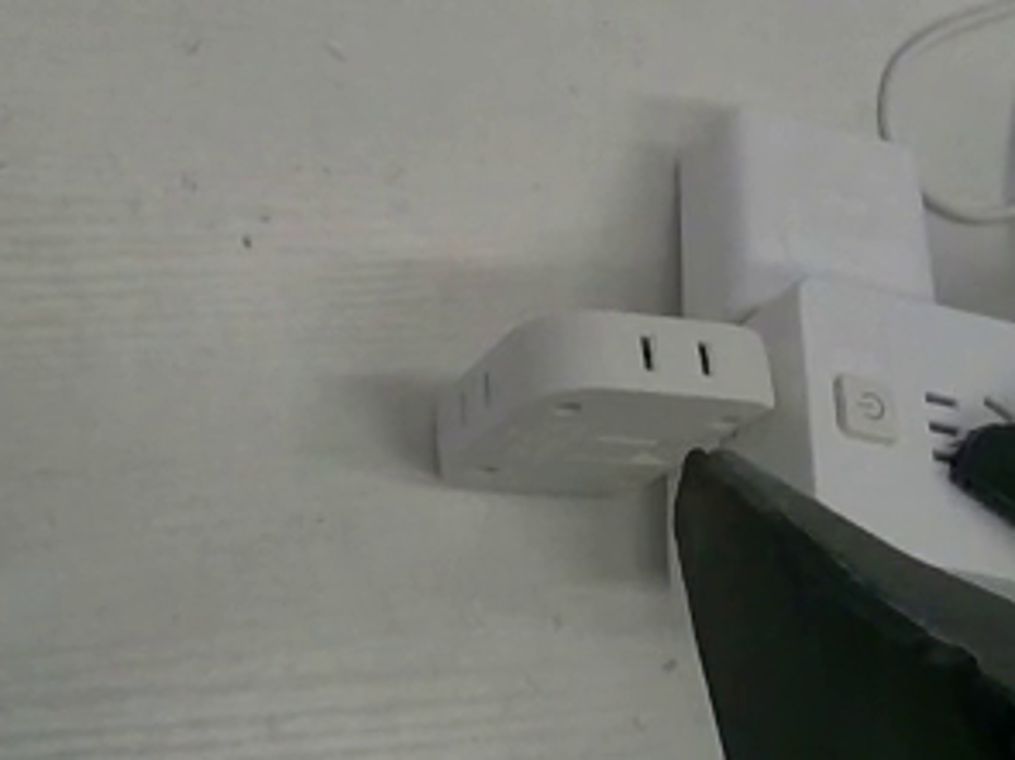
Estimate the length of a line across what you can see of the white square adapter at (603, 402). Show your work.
Real size ≈ 7.2 cm
Endpoints: (438, 402), (772, 402)
Size in pixels = 772 - 438 = 334 px
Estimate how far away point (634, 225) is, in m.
0.335
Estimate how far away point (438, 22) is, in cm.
32.0
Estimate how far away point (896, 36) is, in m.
0.380
